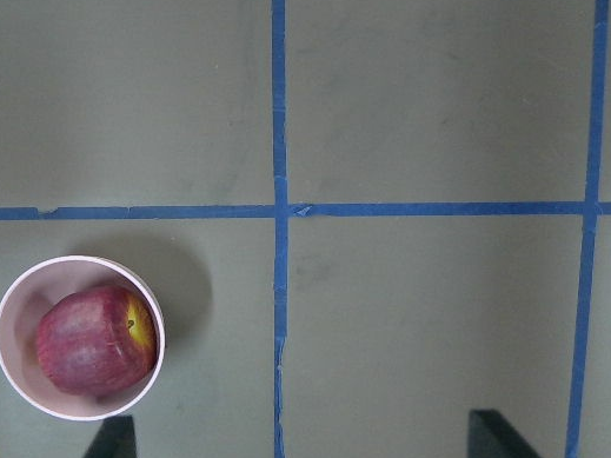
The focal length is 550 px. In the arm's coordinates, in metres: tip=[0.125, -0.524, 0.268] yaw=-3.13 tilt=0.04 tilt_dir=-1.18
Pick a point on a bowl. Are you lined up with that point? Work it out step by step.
Bowl: at (60, 277)
Spot straight below the gripper: (281, 279)
Gap right in the picture ≈ -0.167 m
Gap up in the picture ≈ 0.008 m
Picture right, in the arm's axes = (cos(yaw), sin(yaw)) = (cos(-3.13), sin(-3.13)) = (-1.000, -0.012)
Picture up, in the arm's axes = (-sin(yaw), cos(yaw)) = (0.012, -1.000)
Move = gap right × picture right + gap up × picture up = -0.167 × (-1.000, -0.012) + 0.008 × (0.012, -1.000) = (0.167, -0.006) m
New position = tip + move = (0.125, -0.524) + (0.167, -0.006) = (0.292, -0.530) m
Length of the move = √(0.167² + (-0.006)²) = 0.167 m
Lined up (within 0.02 m)? 0.167 ≥ 0.02, so no
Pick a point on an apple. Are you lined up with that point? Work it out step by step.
Apple: at (97, 338)
Spot straight below the gripper: (281, 279)
Gap right in the picture ≈ -0.124 m
Gap up in the picture ≈ -0.026 m
Picture right, in the arm's axes = (cos(yaw), sin(yaw)) = (cos(-3.13), sin(-3.13)) = (-1.000, -0.012)
Picture up, in the arm's axes = (-sin(yaw), cos(yaw)) = (0.012, -1.000)
Move = gap right × picture right + gap up × picture up = -0.124 × (-1.000, -0.012) + (-0.026) × (0.012, -1.000) = (0.124, 0.027) m
New position = tip + move = (0.125, -0.524) + (0.124, 0.027) = (0.249, -0.497) m
Length of the move = √(0.124² + 0.027²) = 0.127 m
Lined up (within 0.02 m)? 0.127 ≥ 0.02, so no
